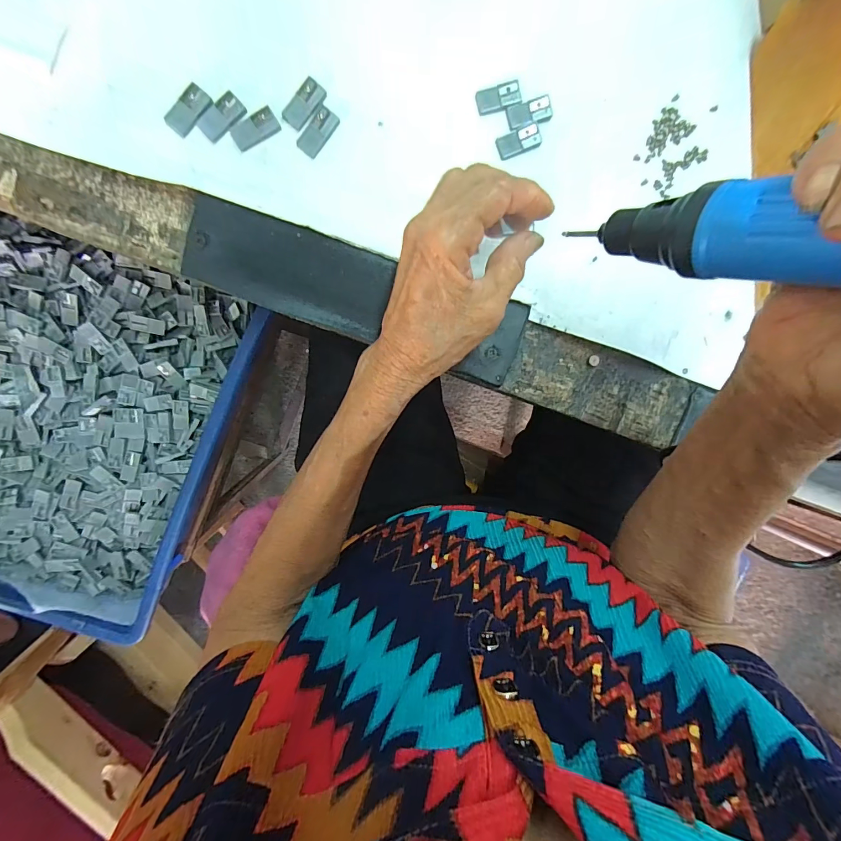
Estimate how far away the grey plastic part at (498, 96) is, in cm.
24.8
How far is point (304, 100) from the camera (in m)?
0.233
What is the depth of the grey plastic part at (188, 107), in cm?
22.9
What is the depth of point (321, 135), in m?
0.235
